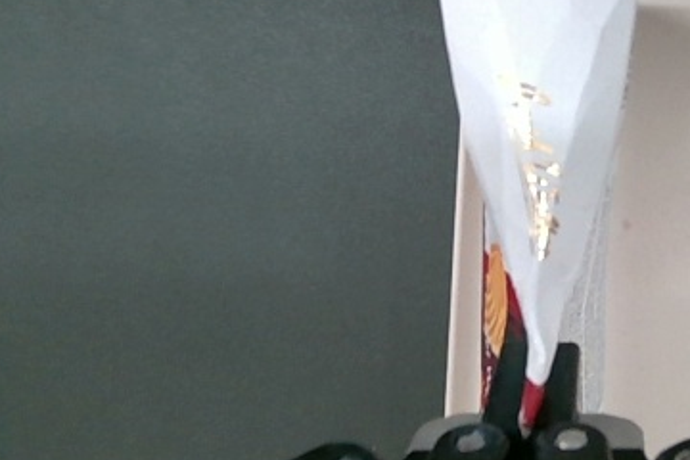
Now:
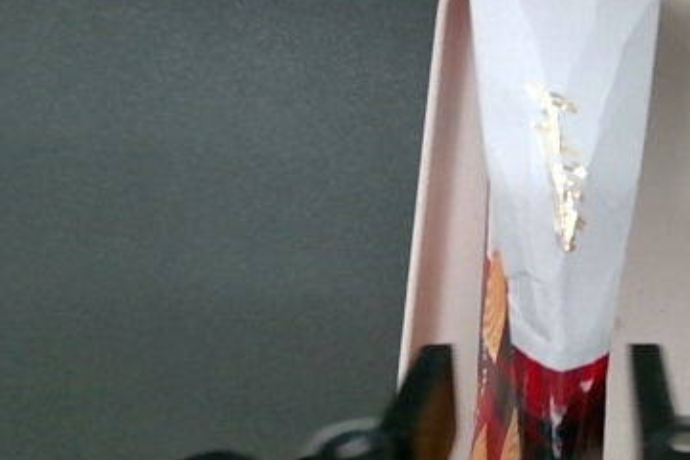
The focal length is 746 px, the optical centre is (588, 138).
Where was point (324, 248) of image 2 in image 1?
[387, 175]
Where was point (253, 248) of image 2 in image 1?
[330, 178]
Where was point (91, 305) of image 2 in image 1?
[203, 230]
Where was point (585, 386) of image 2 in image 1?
moved
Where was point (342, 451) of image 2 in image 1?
on the gripper
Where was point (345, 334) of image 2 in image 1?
[409, 243]
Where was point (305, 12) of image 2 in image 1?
out of view
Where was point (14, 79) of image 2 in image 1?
[127, 50]
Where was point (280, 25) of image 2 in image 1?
out of view
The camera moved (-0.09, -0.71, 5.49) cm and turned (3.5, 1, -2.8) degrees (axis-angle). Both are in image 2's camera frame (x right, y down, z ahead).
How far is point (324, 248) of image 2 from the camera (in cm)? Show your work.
Same point in image 1: (387, 175)
Lens distortion: small
Without the rotation = (387, 175) rotated by (-3.5, -1, 2.8) degrees = (369, 211)
Disparity in x = 369 - 324 = 45 px
Pixels from centre = 369 - 588 = -219 px
Depth = (focal length * move right - pixels from centre * move ahead) / disparity = (746 * (-0.09) - (-219) * 5.49) / 45 = (-67.14 - (-1202.31)) / 45 = 1135.17 / 45 = 25.2 cm
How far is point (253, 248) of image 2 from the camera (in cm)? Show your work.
Same point in image 1: (330, 178)
Lens distortion: small
Without the rotation = (330, 178) rotated by (-3.5, -1, 2.8) degrees = (311, 211)
Disparity in x = 311 - 253 = 58 px
Pixels from centre = 311 - 588 = -277 px
Depth = (focal length * move right - pixels from centre * move ahead) / disparity = (746 * (-0.09) - (-277) * 5.49) / 58 = (-67.14 - (-1520.73)) / 58 = 1453.59 / 58 = 25.1 cm
